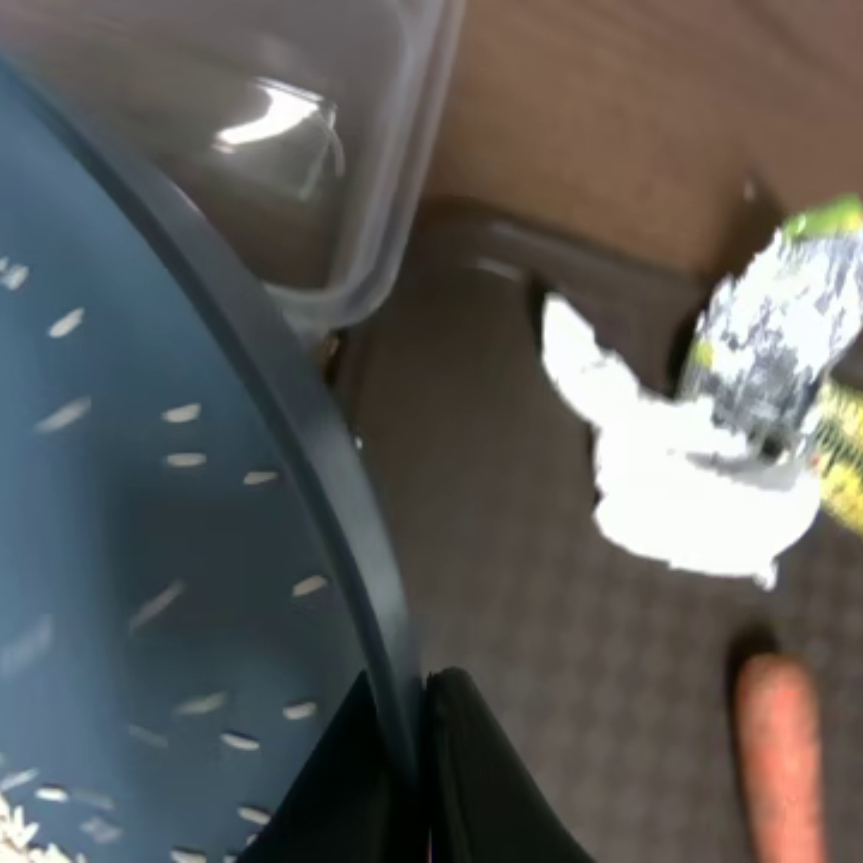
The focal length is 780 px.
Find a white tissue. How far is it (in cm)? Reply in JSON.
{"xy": [703, 518], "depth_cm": 28.7}
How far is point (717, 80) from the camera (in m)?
0.363
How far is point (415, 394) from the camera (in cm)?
30.3
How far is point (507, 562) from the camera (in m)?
0.298
